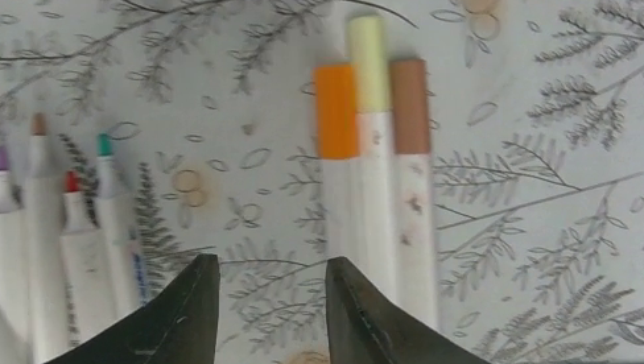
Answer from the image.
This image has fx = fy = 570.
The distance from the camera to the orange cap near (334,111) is 187 mm.
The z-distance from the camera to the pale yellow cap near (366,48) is 186 mm.
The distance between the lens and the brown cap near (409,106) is 191 mm.
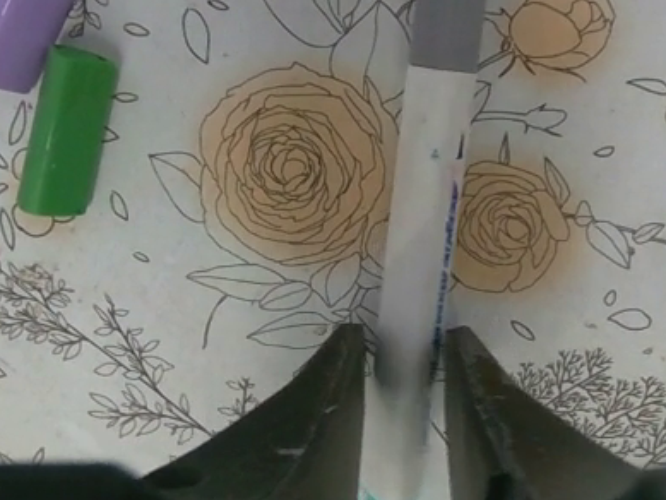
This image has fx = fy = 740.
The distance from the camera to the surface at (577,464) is 75 mm.
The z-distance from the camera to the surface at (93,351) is 160 mm.
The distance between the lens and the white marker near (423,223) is 136 mm.
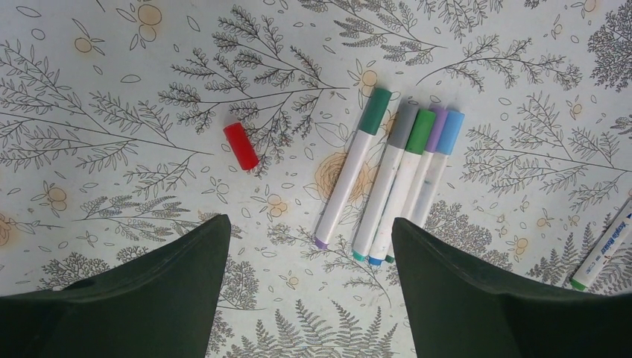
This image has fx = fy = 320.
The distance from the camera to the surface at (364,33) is 205 mm.
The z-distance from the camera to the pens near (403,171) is 229 mm.
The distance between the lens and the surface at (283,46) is 200 mm.
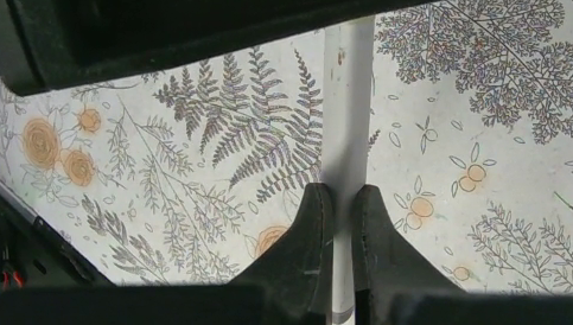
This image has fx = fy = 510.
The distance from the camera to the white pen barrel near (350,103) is 130 mm.
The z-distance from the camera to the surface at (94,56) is 81 mm.
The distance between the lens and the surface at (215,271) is 362 mm.
